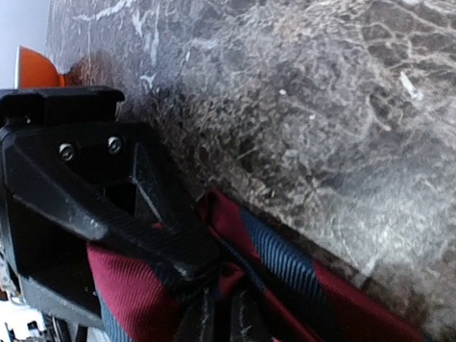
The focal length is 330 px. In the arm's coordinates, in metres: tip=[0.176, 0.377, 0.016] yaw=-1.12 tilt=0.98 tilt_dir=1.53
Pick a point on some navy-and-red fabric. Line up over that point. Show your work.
Navy-and-red fabric: pixel (323, 322)
Going straight down, the gripper lands at: (222, 304)
Gap right in the picture ≈ 0.034 m
Gap up in the picture ≈ 0.009 m (measured parallel to the ground, though from here the point appears below the landing spot)
Picture right, in the arm's axes = (cos(yaw), sin(yaw)) = (cos(-1.12), sin(-1.12)) = (0.436, -0.900)
Picture up, in the arm's axes = (-sin(yaw), cos(yaw)) = (0.900, 0.436)
Move = gap right × picture right + gap up × picture up = 0.034 × (0.436, -0.900) + 0.009 × (0.900, 0.436) = (0.023, -0.027) m
Target = tip + move = (0.176, 0.377) + (0.023, -0.027) = (0.199, 0.350) m
Length of the move = √(0.023² + (-0.027)²) = 0.035 m
Lined up before the move (within 0.02 m)? 0.035 ≥ 0.02, so no
